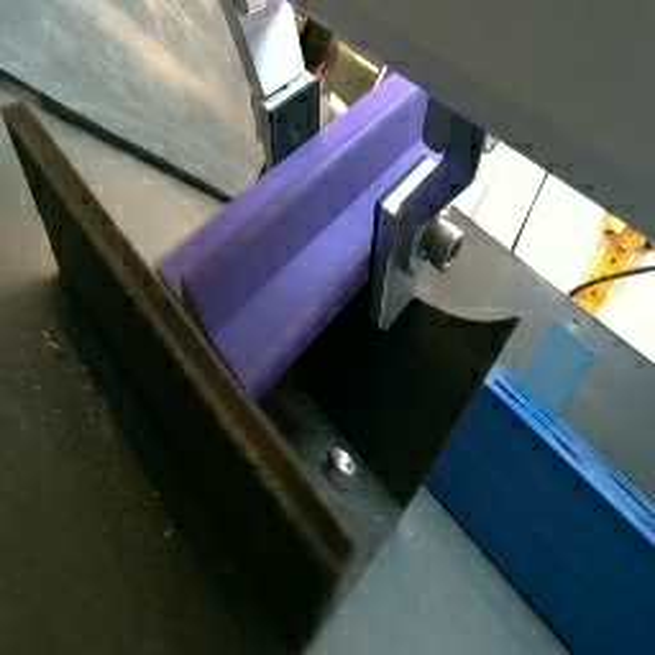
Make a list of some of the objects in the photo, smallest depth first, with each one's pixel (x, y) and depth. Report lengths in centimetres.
- black metal bracket: [111, 308], 9.3 cm
- blue plastic box: [566, 528], 17.3 cm
- light blue plastic piece: [559, 364], 32.4 cm
- yellow metal part: [623, 244], 53.3 cm

